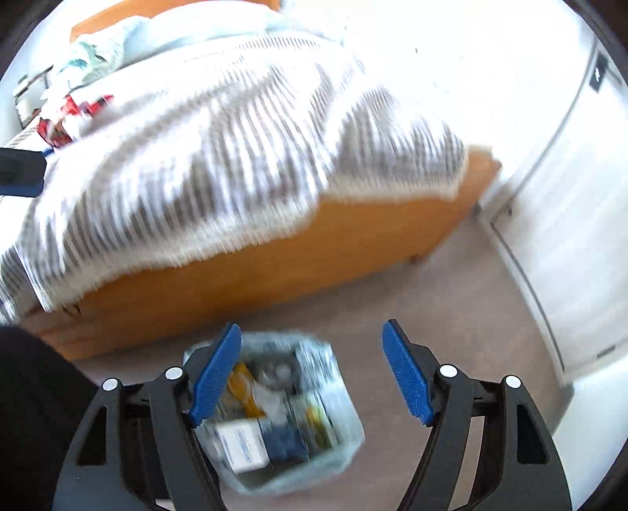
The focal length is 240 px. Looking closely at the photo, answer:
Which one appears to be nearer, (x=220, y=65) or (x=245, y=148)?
(x=245, y=148)

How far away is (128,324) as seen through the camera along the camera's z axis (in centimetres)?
36.8

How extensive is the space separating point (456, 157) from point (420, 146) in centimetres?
9.9

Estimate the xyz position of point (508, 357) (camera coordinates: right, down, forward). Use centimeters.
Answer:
(71.5, 34.8, 61.0)

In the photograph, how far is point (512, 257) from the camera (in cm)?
81.3

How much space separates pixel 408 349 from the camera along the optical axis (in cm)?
9.0

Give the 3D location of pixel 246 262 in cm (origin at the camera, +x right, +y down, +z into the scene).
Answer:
(-10.1, 0.2, 36.2)

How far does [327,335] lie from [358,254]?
24.0 centimetres

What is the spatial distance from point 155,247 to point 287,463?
1.214ft

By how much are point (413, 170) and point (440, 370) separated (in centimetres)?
31.0

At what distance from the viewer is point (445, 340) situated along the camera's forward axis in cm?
63.4

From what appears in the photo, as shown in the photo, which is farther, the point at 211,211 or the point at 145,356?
the point at 145,356

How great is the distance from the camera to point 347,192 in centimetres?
30.0

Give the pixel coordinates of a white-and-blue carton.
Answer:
(243, 444)

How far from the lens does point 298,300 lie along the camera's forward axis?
0.655 meters

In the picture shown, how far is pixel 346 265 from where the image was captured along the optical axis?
1.740ft

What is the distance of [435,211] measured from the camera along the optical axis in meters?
0.470

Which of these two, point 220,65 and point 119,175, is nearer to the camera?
point 119,175
